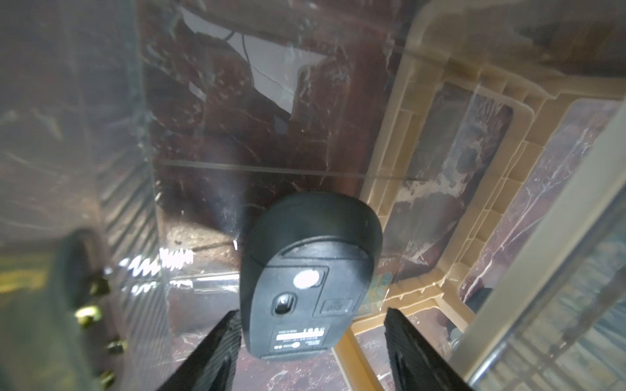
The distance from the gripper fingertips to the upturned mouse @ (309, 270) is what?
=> 24 mm, roughly.
